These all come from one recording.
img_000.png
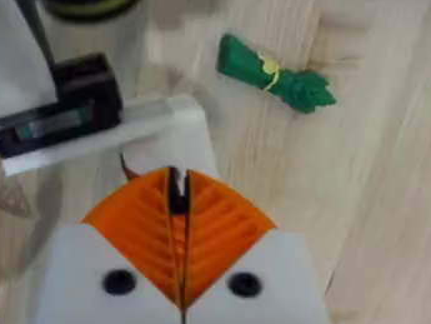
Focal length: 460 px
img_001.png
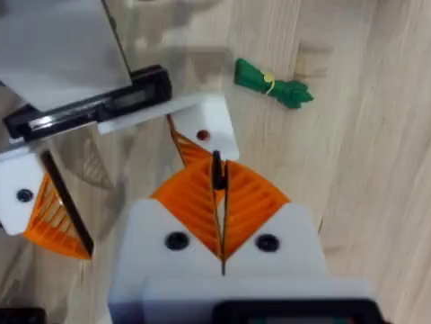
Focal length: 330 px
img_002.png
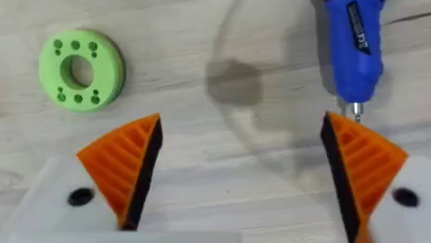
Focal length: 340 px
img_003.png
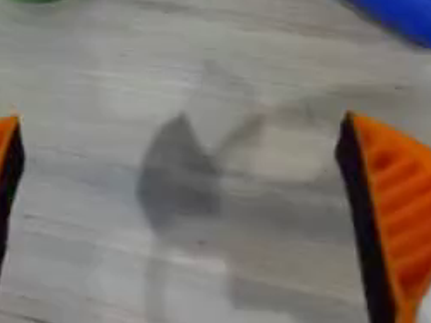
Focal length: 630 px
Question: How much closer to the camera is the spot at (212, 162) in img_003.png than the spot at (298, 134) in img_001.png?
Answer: 0.069 meters

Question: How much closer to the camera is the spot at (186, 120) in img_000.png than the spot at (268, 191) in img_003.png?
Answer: 0.176 meters

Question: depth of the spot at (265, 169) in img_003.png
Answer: Around 0.372 meters

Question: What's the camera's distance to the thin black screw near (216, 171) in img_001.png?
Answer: Around 0.187 meters

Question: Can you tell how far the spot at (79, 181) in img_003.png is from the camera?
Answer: Around 0.382 meters

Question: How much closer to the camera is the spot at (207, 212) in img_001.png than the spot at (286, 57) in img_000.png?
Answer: 0.225 meters

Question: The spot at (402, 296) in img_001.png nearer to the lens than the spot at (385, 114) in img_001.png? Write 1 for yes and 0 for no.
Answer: 0

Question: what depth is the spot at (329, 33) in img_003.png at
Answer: Around 0.363 meters

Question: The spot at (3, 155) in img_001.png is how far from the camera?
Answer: Around 0.216 meters

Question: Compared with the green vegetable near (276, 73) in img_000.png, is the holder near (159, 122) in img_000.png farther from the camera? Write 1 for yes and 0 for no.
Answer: 0

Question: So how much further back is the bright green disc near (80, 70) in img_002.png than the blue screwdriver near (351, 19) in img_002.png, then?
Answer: Around 0.094 meters

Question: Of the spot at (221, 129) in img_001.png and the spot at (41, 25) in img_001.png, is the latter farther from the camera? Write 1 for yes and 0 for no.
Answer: 0

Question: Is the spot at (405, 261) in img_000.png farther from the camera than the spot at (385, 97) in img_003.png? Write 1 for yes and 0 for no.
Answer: 1

